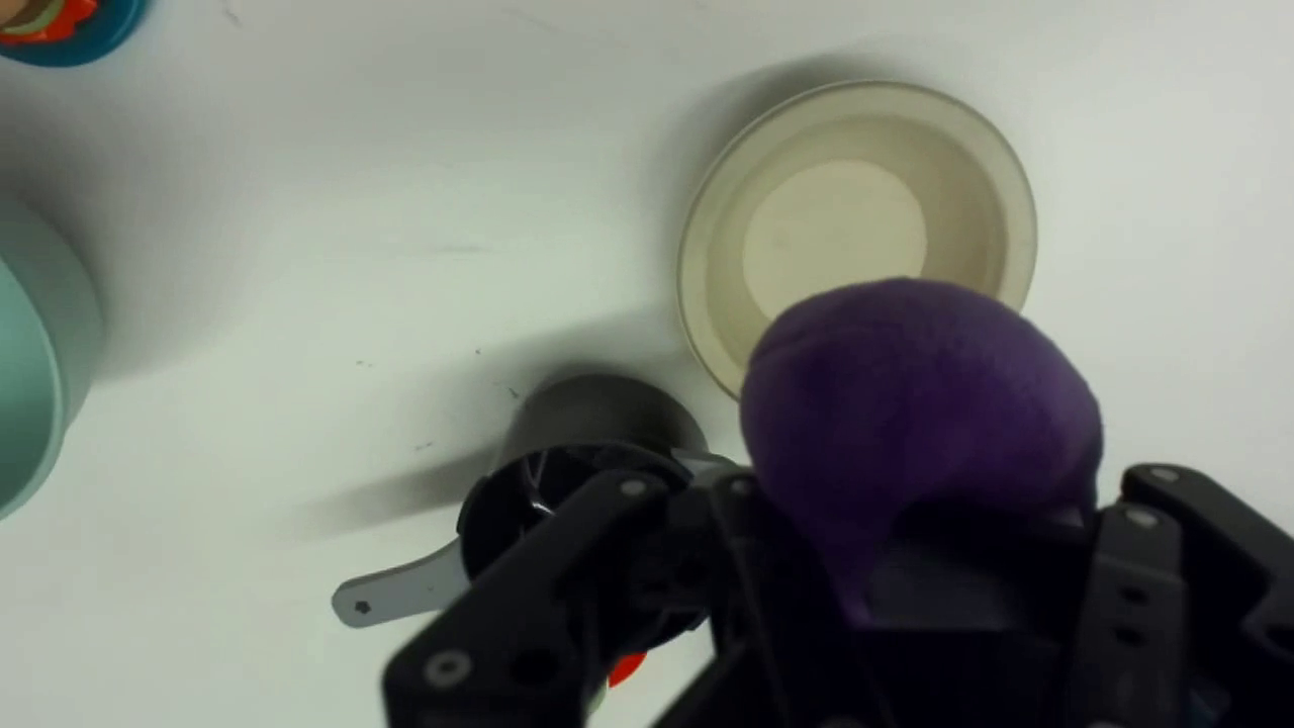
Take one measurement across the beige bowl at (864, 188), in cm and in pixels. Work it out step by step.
Physical size: about 14.9 cm
Edge pixels: (678, 272), (1022, 166)
Size in pixels = sqrt((1022 - 678)^2 + (272 - 166)^2) = 360 px
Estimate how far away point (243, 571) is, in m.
0.421
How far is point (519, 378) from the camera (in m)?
0.379
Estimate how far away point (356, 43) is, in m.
0.316
